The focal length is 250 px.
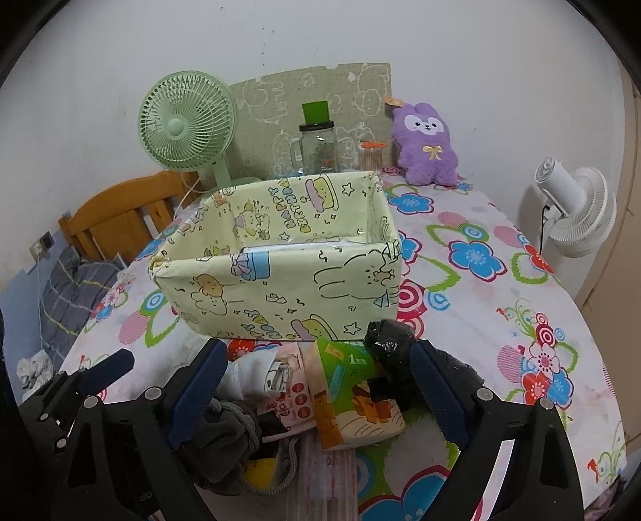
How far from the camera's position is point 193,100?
1.025 ft

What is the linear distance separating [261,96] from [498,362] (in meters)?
0.682

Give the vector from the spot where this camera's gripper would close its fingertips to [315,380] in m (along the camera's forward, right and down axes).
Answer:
(0.013, -0.003, 0.028)

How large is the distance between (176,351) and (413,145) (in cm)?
53.6

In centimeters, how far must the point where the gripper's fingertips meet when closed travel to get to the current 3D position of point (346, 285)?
4.7

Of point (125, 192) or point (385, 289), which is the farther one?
point (125, 192)

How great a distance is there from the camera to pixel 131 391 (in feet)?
0.592

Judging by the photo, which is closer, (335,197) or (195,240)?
(195,240)

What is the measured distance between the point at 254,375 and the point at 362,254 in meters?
0.104

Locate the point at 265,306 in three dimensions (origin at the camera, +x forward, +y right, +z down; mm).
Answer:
(183, -40, 24)

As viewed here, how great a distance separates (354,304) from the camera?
6.88 inches

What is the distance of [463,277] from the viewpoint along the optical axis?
244 millimetres

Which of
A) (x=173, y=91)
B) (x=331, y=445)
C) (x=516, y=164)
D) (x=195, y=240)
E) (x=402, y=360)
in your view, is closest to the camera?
(x=331, y=445)

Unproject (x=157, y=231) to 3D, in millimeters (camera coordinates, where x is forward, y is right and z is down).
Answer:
(729, -569, -152)

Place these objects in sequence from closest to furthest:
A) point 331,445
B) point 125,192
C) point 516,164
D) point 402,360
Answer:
point 331,445
point 402,360
point 516,164
point 125,192

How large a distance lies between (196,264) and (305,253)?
79 mm

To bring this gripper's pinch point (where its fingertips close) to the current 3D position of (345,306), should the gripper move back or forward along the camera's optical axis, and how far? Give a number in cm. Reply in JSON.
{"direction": "forward", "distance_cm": 4.7}

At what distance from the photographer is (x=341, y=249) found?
14.7 centimetres

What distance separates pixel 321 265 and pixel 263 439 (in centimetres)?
11.7

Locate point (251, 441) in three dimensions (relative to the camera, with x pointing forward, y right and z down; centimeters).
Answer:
(11.8, -4.0, 9.8)

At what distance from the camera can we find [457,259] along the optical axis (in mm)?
269

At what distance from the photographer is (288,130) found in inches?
21.55

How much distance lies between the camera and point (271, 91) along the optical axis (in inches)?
18.90

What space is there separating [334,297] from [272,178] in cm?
55.5

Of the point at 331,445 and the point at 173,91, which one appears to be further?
the point at 173,91

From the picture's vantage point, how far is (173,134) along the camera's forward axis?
344 millimetres

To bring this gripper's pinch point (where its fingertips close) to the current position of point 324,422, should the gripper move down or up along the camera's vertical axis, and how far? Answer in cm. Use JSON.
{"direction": "down", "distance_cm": 4.7}
